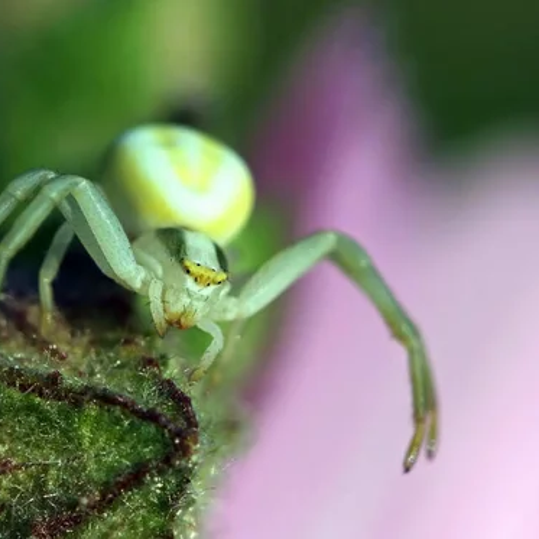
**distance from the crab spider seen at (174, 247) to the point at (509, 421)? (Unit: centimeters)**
~2.5 cm

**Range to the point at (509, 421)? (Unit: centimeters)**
~9.9 cm

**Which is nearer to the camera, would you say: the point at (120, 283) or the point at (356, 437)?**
the point at (120, 283)

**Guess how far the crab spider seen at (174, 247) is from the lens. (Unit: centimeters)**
~7.9 cm

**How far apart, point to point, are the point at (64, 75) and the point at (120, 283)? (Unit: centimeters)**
~1.6 cm

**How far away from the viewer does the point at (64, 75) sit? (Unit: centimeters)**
~9.1 cm

